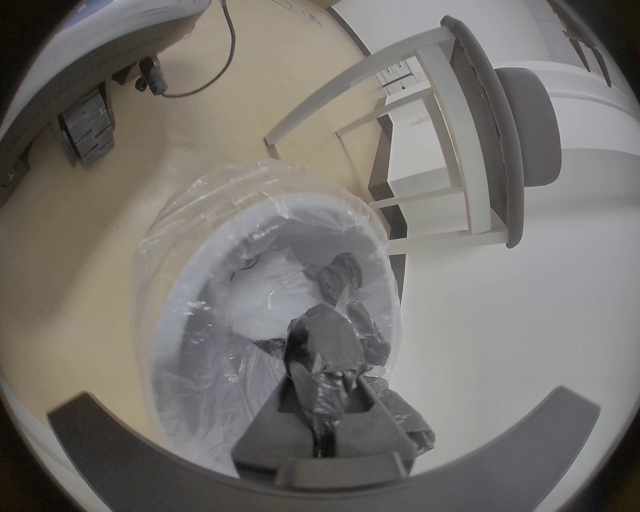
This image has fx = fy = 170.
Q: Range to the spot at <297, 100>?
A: around 44.2 centimetres
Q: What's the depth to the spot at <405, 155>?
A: around 72.2 centimetres
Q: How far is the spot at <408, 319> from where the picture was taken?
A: around 61.2 centimetres
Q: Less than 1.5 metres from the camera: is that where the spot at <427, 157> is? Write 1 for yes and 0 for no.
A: 1
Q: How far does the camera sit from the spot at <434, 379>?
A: around 43.7 centimetres
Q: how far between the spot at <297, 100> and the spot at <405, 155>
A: around 57.0 centimetres
